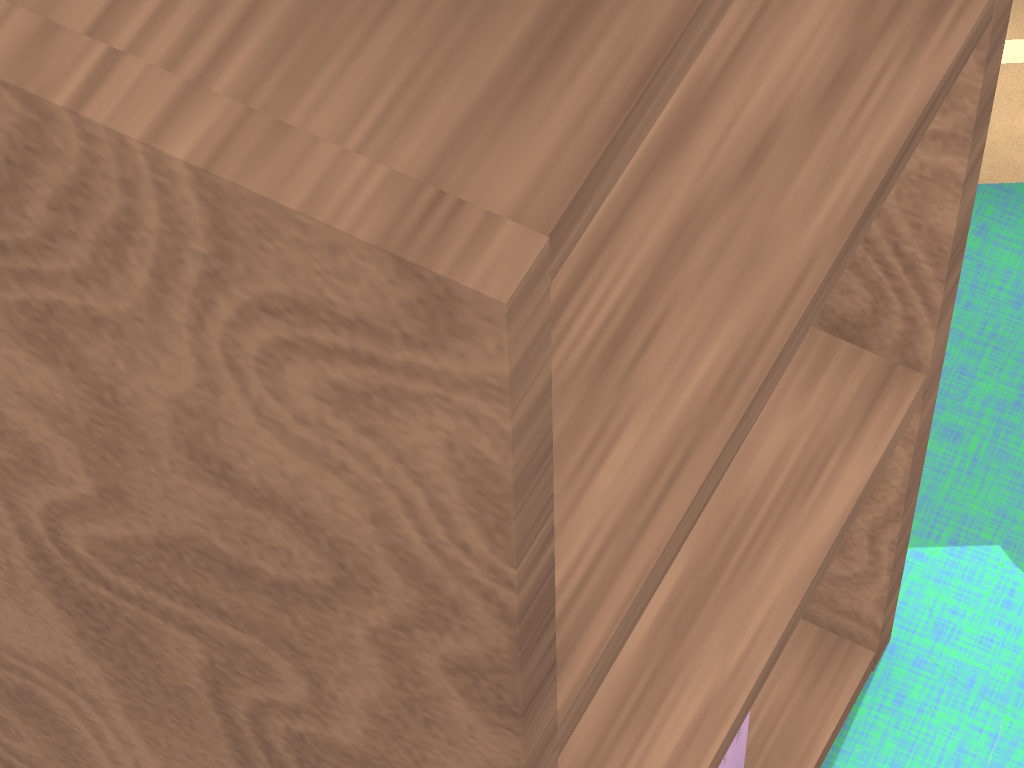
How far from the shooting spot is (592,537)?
2.101 ft

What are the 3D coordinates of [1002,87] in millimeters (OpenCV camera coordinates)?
(183, -110, 1097)

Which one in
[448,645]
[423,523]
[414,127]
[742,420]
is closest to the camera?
[414,127]

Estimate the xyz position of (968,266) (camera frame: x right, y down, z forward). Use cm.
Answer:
(17.5, -4.5, 112.8)

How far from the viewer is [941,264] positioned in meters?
0.825

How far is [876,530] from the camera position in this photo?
37.73 inches

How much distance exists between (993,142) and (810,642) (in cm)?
22.2

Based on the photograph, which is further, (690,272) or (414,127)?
(690,272)

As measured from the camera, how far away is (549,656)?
1.904 feet

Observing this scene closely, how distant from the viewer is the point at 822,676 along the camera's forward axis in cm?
102.0

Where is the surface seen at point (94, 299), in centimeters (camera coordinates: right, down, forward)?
(-7.5, -1.5, 53.0)

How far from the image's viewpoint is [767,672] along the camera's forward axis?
0.832 m

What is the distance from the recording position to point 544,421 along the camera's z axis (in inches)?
19.90

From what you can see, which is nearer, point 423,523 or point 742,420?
point 423,523

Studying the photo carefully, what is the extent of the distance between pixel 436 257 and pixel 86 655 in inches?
9.80

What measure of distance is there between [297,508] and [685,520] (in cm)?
12.0

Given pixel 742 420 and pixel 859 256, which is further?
pixel 859 256

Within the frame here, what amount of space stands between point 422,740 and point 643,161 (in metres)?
0.157

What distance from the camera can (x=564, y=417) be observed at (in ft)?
2.155

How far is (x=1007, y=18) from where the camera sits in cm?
74.9

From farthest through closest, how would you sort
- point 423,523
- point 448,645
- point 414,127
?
point 448,645 > point 423,523 > point 414,127

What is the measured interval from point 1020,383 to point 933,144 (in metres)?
0.330

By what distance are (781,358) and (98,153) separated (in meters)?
0.227
